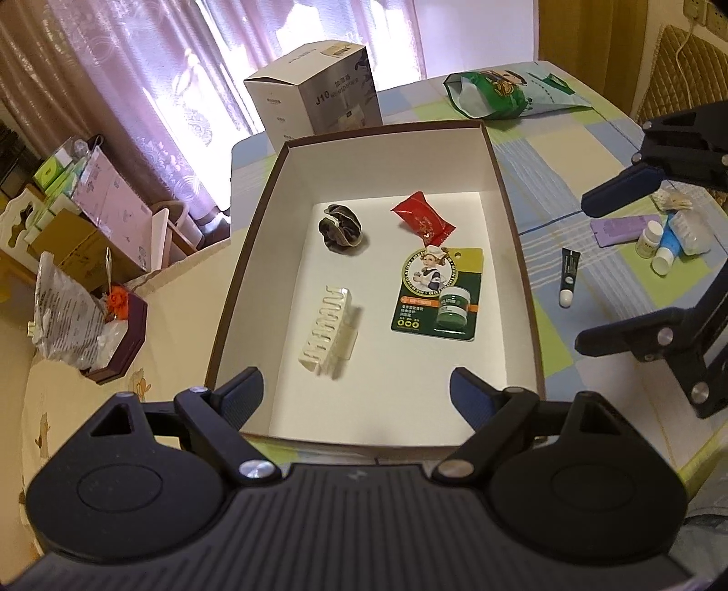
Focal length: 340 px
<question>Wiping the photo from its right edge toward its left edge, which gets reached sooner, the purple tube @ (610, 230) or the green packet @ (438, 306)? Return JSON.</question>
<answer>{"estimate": "the purple tube"}</answer>
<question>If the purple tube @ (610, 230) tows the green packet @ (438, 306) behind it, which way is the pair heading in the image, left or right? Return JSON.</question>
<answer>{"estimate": "right"}</answer>
